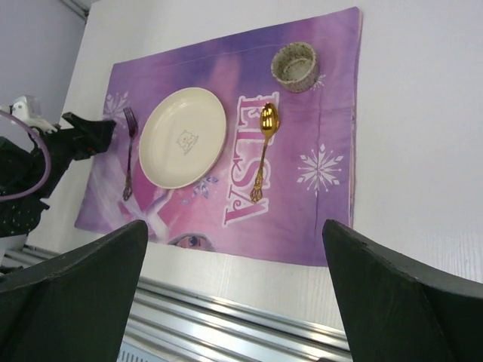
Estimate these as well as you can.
> Does the purple placemat at pixel (x=210, y=215) appear on the left or right relative to the tool tip?
The lateral correction needed for the purple placemat at pixel (x=210, y=215) is to the left.
> Suppose you drive the end effector forward by 20 inches. Would you still come up short of the gold spoon at pixel (x=269, y=116)? Yes or no?
No
> Robot, how far are your fingertips from the speckled cup at pixel (x=294, y=63) in inches?
The straight-line distance between the gripper tips and the speckled cup at pixel (x=294, y=63) is 16.6 inches.
> lateral offset of the gold spoon at pixel (x=269, y=116) from the gripper fingers in inches?
With respect to the gripper tips, the lateral displacement of the gold spoon at pixel (x=269, y=116) is 1.9 inches right.
> Compute the distance along the gripper's forward axis from the finger tips to the purple placemat at pixel (x=210, y=215). Give it in inches.
In the pointing direction, the distance still to close between the jaws and the purple placemat at pixel (x=210, y=215) is 8.0 inches.
